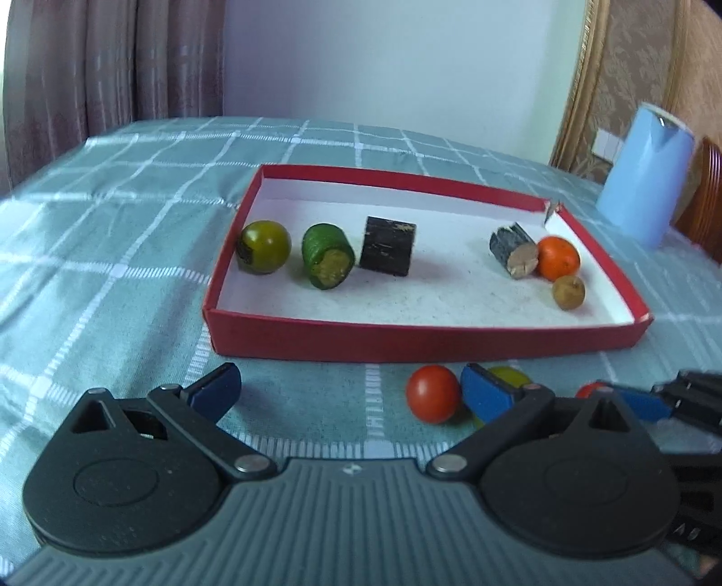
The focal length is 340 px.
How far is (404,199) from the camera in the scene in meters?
0.313

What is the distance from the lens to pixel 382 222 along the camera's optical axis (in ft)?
0.723

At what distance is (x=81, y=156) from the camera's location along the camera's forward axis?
1.237 ft

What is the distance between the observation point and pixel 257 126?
20.25 inches

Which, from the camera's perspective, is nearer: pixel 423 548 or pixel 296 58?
pixel 423 548

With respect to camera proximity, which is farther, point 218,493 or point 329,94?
point 329,94

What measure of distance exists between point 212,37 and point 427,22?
777 mm

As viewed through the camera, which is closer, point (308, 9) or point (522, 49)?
point (522, 49)

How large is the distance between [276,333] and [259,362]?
2.5 centimetres

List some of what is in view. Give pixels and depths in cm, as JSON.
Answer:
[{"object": "red box", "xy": [424, 336], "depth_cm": 16.1}, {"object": "red tomato", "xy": [432, 392], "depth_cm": 14.3}]

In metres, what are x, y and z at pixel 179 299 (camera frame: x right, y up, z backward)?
(-0.107, -0.009, -0.188)

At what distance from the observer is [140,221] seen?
0.249 meters

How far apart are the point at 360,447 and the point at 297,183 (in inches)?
9.20

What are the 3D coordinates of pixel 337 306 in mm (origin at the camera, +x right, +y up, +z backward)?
(-9, -12, -202)

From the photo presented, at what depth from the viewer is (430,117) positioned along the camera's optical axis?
101.5cm

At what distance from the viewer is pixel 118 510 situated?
0.039m

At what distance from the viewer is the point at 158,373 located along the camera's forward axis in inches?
5.79

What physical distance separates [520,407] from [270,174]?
0.274 metres
